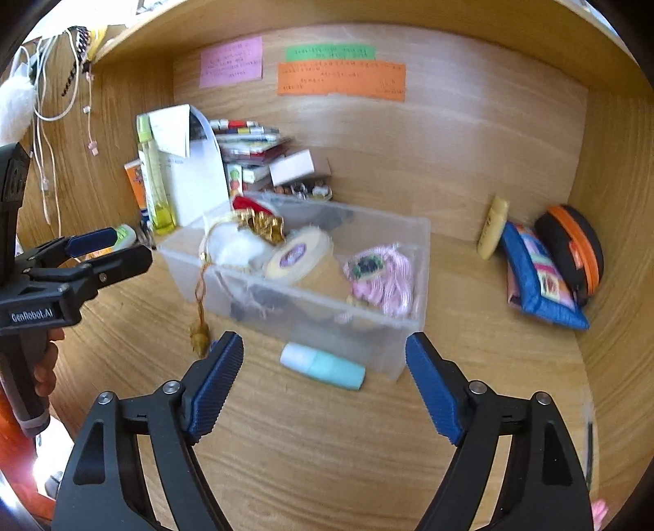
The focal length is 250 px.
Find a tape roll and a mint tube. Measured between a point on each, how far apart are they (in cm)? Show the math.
Tape roll: pixel (296, 255), depth ~ 21.9 cm
Mint tube: pixel (322, 365), depth ~ 19.6 cm
Offset in the image plane ~ 9.4 cm
Depth offset = 21.9 - 19.6 = 2.3 cm
Distance = sqrt(offset in the image plane**2 + depth offset**2) = sqrt(9.4**2 + 2.3**2) = 9.7 cm
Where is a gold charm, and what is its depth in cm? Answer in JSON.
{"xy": [199, 336], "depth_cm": 21.0}
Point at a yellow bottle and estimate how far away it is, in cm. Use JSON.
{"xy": [153, 184], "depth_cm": 33.4}
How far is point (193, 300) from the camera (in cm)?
26.0
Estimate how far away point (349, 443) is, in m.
0.155
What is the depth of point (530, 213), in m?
0.312
